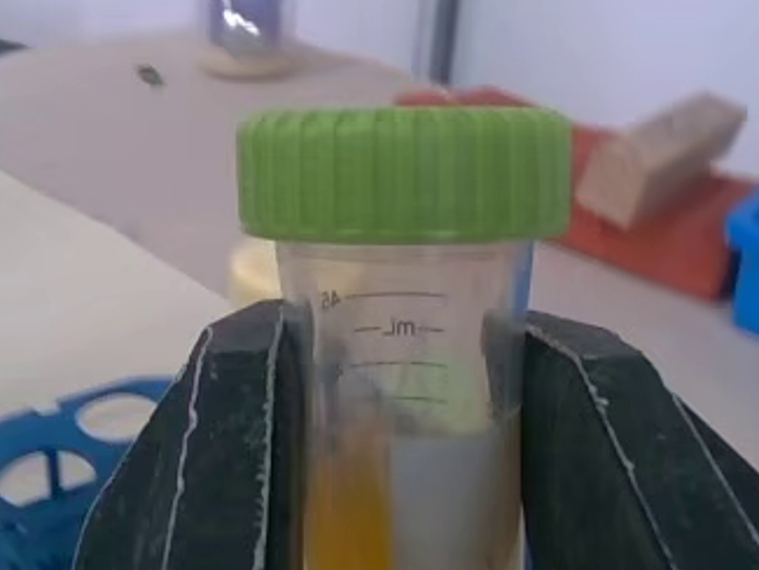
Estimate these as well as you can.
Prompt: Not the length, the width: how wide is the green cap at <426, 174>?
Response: Around 12 millimetres

